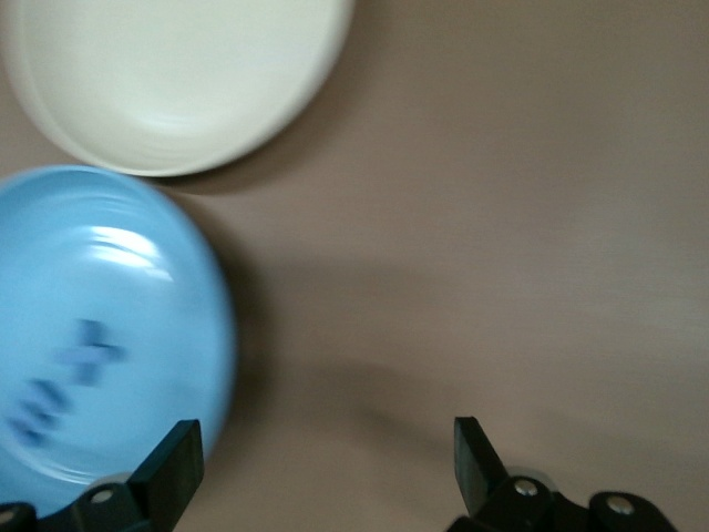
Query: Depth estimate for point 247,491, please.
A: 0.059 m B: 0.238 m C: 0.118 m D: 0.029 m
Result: B
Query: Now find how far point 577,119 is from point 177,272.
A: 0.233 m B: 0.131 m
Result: A
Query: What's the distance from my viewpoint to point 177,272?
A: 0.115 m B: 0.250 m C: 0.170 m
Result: B
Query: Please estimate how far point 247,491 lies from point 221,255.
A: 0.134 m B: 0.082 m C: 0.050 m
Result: A
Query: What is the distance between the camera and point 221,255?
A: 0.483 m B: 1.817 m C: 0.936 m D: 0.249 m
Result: D
